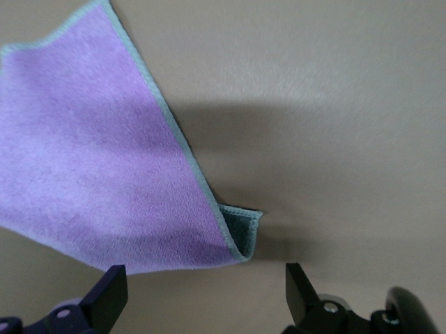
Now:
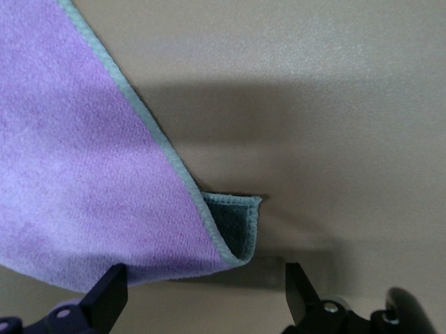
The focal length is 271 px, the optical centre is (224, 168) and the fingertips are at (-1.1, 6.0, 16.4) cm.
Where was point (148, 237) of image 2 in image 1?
[174, 235]
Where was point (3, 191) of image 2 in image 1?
[62, 188]
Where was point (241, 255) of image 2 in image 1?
[243, 253]
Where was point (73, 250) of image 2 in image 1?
[113, 240]
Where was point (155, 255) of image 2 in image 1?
[178, 249]
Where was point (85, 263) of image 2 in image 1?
[120, 251]
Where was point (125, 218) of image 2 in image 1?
[157, 219]
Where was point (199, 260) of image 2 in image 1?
[213, 255]
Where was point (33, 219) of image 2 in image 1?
[82, 212]
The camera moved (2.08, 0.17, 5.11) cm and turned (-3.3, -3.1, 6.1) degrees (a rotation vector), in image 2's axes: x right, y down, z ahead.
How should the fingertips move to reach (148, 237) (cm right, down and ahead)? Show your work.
Match in image 1: (174, 235)
Lens distortion: small
Corrected for the turn = (174, 235) rotated by (3.3, 3.1, -6.1) degrees = (196, 222)
Shift in x = 196 - 148 = 48 px
Pixels from centre = 196 - 224 = -28 px
Depth = (focal length * move right - pixels from centre * move ahead) / shift = (271 * 2.08 - (-28) * 5.11) / 48 = (563.68 - (-143.08)) / 48 = 706.76 / 48 = 14.7 cm
Right of the camera = (x - centre x) * depth / focal length = (148 - 224) * 14.7 / 271 = -4.1 cm
Down from the camera = (y - centre y) * depth / focal length = (237 - 168) * 14.7 / 271 = 3.7 cm
From the fingertips = (right, down, depth) - fingertips = (-4.1, 3.7, 14.7) - (-1.1, 6.0, 16.4) = (-3.0, -2.3, -1.7) cm
Between the fingers? no
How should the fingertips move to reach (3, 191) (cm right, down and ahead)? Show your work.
Match in image 1: (62, 188)
Lens distortion: small
Corrected for the turn = (62, 188) rotated by (3.3, 3.1, -6.1) degrees = (84, 188)
Shift in x = 84 - 3 = 81 px
Pixels from centre = 84 - 224 = -140 px
Depth = (focal length * move right - pixels from centre * move ahead) / shift = (271 * 2.08 - (-140) * 5.11) / 81 = (563.68 - (-715.4)) / 81 = 1279.08 / 81 = 15.8 cm
Right of the camera ~ -13.1 cm
Down from the camera ~ 1.4 cm
From the fingertips = (right, down, depth) - fingertips = (-13.1, 1.4, 15.8) - (-1.1, 6.0, 16.4) = (-12.0, -4.6, -0.6) cm
Between the fingers? no
